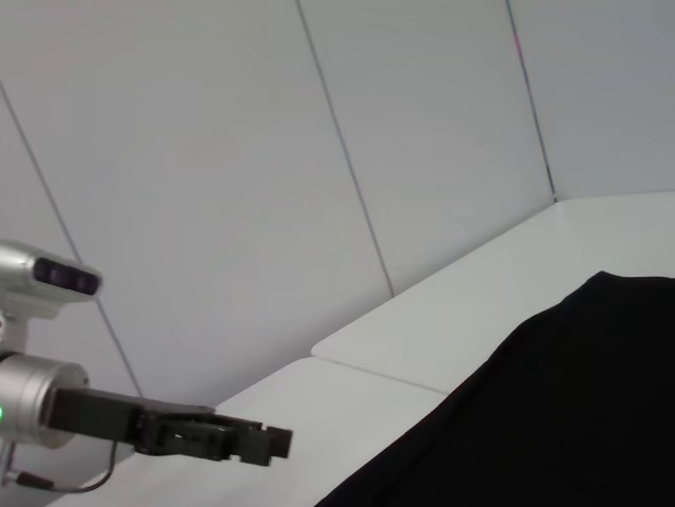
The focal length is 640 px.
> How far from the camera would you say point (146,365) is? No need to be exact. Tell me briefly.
Around 79 cm.
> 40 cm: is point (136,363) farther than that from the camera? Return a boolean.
true
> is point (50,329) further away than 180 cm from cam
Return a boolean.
false
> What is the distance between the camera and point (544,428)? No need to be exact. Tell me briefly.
Approximately 52 cm.
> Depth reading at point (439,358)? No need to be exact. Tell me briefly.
Somewhere near 70 cm.
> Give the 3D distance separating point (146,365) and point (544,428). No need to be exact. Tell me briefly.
I get 49 cm.
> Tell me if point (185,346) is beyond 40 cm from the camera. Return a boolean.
true
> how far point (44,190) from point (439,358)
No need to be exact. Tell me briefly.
I get 48 cm.
